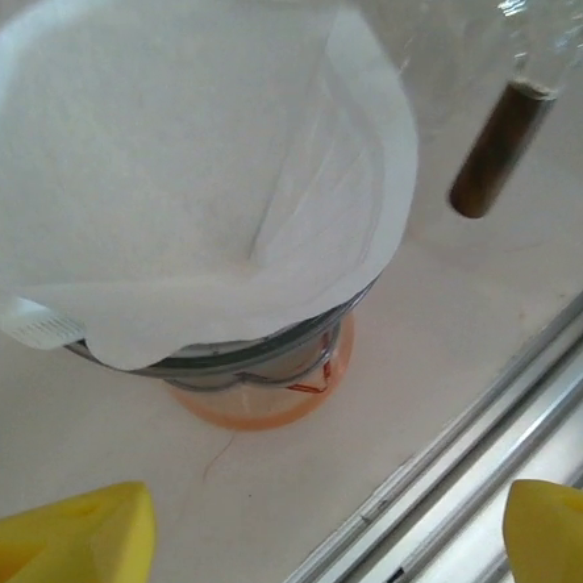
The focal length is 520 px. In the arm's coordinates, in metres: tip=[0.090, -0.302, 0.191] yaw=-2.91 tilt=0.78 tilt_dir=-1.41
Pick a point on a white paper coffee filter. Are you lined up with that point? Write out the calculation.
White paper coffee filter: at (175, 171)
Spot straight below the gripper: (306, 499)
Offset right in the image ≈ -0.041 m
Offset up in the image ≈ 0.091 m
Image right, in the arm's axes = (cos(yaw), sin(yaw)) = (cos(-2.91), sin(-2.91)) = (-0.973, -0.230)
Image up, in the arm's axes = (-sin(yaw), cos(yaw)) = (0.230, -0.973)
Move = offset right · image right + offset up · image up = -0.041 · (-0.973, -0.230) + 0.091 · (0.230, -0.973) = (0.061, -0.079) m
New position = tip + move = (0.090, -0.302) + (0.061, -0.079) = (0.151, -0.381) m
Length of the move = √(0.061² + (-0.079)²) = 0.100 m
Lined up (within 0.02 m)? 0.100 ≥ 0.02, so no
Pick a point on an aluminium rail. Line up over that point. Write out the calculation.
Aluminium rail: at (531, 395)
Spot straight below the gripper: (306, 499)
Offset right in the image ≈ 0.122 m
Offset up in the image ≈ 0.051 m
Image right, in the arm's axes = (cos(yaw), sin(yaw)) = (cos(-2.91), sin(-2.91)) = (-0.973, -0.230)
Image up, in the arm's axes = (-sin(yaw), cos(yaw)) = (0.230, -0.973)
Move = offset right · image right + offset up · image up = 0.122 · (-0.973, -0.230) + 0.051 · (0.230, -0.973) = (-0.107, -0.078) m
New position = tip + move = (0.090, -0.302) + (-0.107, -0.078) = (-0.017, -0.380) m
Length of the move = √((-0.107)² + (-0.078)²) = 0.132 m
Lined up before moving (within 0.02 m)? 0.132 ≥ 0.02, so no
